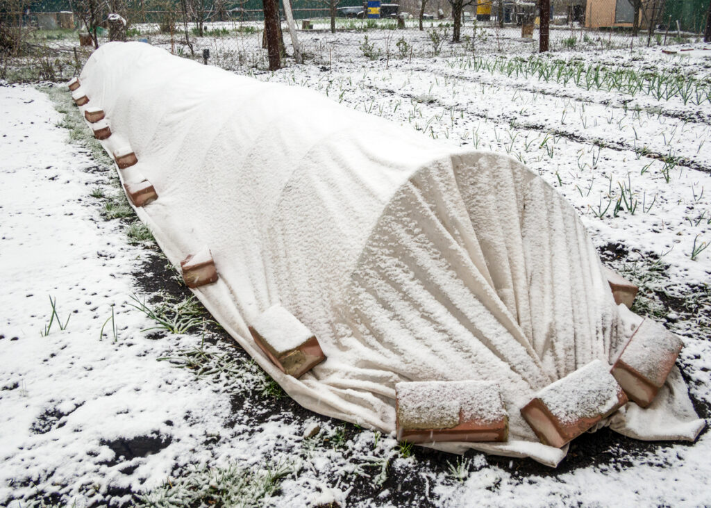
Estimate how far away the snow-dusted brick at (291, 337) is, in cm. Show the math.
Endpoints: (262, 313), (311, 369)
Actual size ≈ 30.1 cm
Apparent size = √((311 - 262)² + (369 - 313)²) = 74 px
Focal length ≈ 440 px
Depth = focal length · actual size / apparent size = 440 · 30.1 / 74 = 179.0 cm
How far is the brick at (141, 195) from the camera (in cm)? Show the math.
Endpoints: (128, 198), (153, 186)
Actual size ≈ 20.4 cm
Apparent size = √((153 - 128)² + (198 - 186)²) = 28 px
Depth = focal length · actual size / apparent size = 440 · 20.4 / 28 = 320.6 cm
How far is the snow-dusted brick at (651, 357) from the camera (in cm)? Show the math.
Endpoints: (673, 333), (629, 400)
Actual size ≈ 30.5 cm
Apparent size = √((673 - 629)² + (400 - 333)²) = 80 px
Depth = focal length · actual size / apparent size = 440 · 30.5 / 80 = 167.8 cm
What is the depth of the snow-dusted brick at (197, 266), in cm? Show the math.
Endpoints: (182, 273), (215, 264)
Actual size ≈ 18.5 cm
Apparent size = √((215 - 182)² + (273 - 264)²) = 34 px
Depth = focal length · actual size / apparent size = 440 · 18.5 / 34 = 239.4 cm
